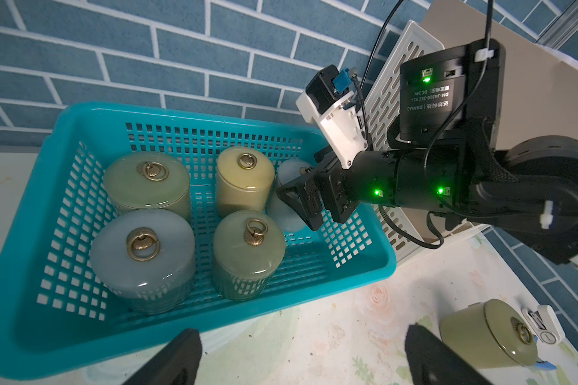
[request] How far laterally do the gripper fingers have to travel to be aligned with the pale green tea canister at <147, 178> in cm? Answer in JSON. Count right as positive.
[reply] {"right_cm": -16.6}
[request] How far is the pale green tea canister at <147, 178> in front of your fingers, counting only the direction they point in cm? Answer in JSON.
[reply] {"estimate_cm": 15.8}
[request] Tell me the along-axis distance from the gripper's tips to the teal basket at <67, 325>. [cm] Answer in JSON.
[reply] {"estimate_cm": 5.2}
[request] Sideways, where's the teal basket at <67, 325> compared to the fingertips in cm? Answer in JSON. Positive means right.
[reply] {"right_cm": -18.9}
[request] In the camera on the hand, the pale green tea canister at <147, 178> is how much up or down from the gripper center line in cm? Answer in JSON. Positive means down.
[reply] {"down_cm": -1.0}
